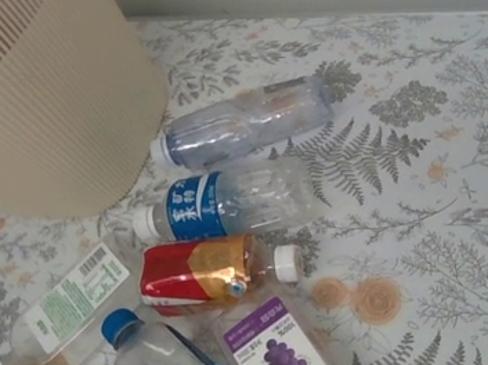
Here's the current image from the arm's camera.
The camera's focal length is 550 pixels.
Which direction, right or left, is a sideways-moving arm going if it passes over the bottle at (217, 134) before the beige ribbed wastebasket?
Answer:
left
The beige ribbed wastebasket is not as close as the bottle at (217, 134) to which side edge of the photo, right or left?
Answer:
right
